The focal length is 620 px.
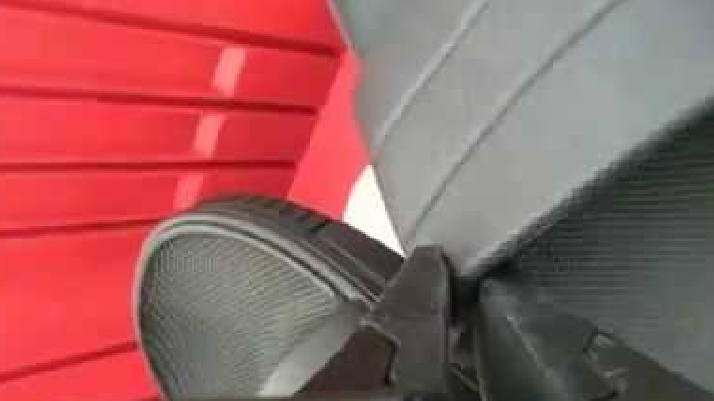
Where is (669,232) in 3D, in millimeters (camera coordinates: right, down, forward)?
(64, 7, 121)

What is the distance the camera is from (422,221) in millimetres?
109

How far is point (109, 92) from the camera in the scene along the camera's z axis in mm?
234

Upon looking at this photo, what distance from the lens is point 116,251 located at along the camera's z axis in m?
0.280

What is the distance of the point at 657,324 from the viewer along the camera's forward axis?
122mm

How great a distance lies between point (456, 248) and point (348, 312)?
0.043 meters

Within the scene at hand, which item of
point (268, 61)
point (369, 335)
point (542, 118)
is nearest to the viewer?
point (369, 335)

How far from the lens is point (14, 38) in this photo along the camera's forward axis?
203 millimetres

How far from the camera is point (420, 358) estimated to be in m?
0.067

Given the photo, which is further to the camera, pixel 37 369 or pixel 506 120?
pixel 37 369

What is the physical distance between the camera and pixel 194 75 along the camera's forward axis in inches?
9.87

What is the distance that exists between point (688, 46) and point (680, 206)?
0.154 ft

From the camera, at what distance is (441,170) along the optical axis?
0.350ft

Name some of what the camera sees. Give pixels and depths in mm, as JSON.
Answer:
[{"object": "black slide", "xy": [610, 25], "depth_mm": 91}]

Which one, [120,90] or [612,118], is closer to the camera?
[612,118]

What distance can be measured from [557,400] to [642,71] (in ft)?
0.167

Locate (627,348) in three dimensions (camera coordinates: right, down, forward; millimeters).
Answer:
(31, 17, 68)

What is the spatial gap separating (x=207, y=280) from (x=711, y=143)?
12.3 cm
